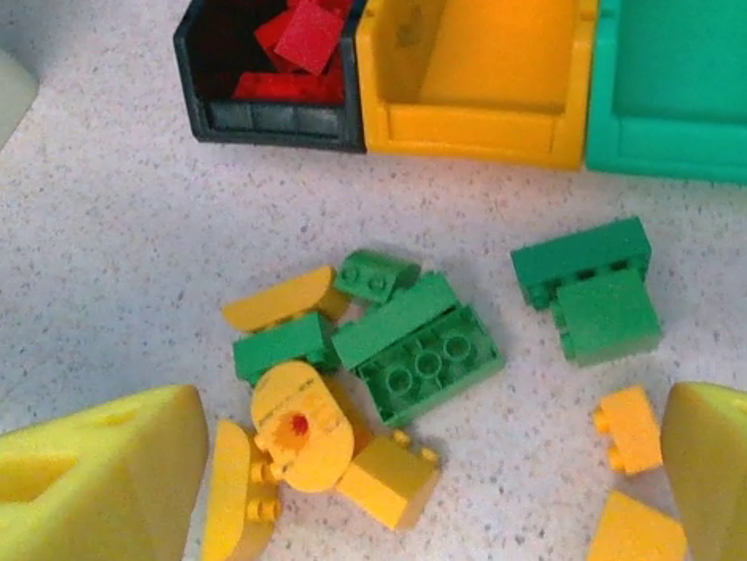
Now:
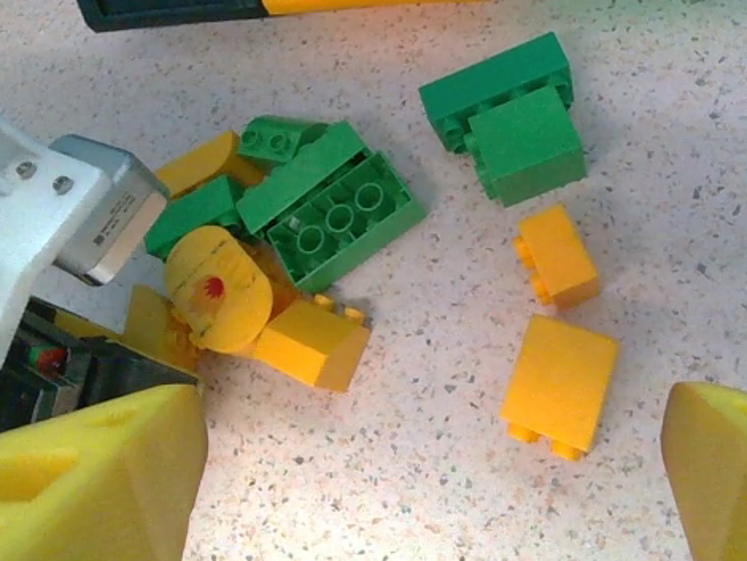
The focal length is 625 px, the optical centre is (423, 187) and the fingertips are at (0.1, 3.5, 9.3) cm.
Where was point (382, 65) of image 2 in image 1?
[467, 210]
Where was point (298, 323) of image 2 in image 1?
[382, 464]
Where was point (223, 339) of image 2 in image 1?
[305, 478]
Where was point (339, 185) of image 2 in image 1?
[429, 331]
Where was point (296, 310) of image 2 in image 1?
[377, 448]
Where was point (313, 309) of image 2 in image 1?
[393, 446]
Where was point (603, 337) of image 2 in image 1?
[672, 520]
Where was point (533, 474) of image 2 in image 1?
out of view
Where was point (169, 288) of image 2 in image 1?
[255, 416]
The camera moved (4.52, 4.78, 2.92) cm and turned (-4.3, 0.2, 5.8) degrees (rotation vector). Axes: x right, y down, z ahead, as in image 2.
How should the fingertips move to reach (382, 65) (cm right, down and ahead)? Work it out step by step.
Match in image 1: (467, 210)
Lens distortion: small
Corrected for the turn = (467, 210) rotated by (4.3, -0.2, -5.8) degrees = (465, 159)
Parallax in y = 159 − 65 = 94 px
Pixels from centre = 159 − 187 = -28 px
Depth = (focal length × move down − pixels from centre × move ahead) ÷ parallax = (625 × 4.78 − (-28) × 2.92) ÷ 94 = (2987.5 − (-81.76)) ÷ 94 = 3069.26 ÷ 94 = 32.7 cm
Right of the camera = (x − centre x) × depth ÷ focal length = (382 − 423) × 32.7 ÷ 625 = -2.1 cm
Down from the camera = (y − centre y) × depth ÷ focal length = (65 − 187) × 32.7 ÷ 625 = -6.4 cm
Offset = (right, down, depth) − fingertips = (-2.1, -6.4, 32.7) − (0.1, 3.5, 9.3) = (-2.2, -9.9, 23.4) cm
Between the fingers? no
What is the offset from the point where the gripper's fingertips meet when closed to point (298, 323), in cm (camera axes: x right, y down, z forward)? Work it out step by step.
Match in image 1: (382, 464)
Lens distortion: small
Corrected for the turn = (382, 464) rotated by (4.3, -0.2, -5.8) degrees = (406, 412)
Parallax in x = 406 − 298 = 108 px
Pixels from centre = 406 − 423 = -17 px
Depth = (focal length × move right − pixels from centre × move ahead) ÷ parallax = (625 × 4.52 − (-17) × 2.92) ÷ 108 = (2825 − (-49.64)) ÷ 108 = 2874.64 ÷ 108 = 26.6 cm
Right of the camera = (x − centre x) × depth ÷ focal length = (298 − 423) × 26.6 ÷ 625 = -5.3 cm
Down from the camera = (y − centre y) × depth ÷ focal length = (323 − 187) × 26.6 ÷ 625 = 5.8 cm
Offset = (right, down, depth) − fingertips = (-5.3, 5.8, 26.6) − (0.1, 3.5, 9.3) = (-5.4, 2.3, 17.3) cm
Between the fingers? no
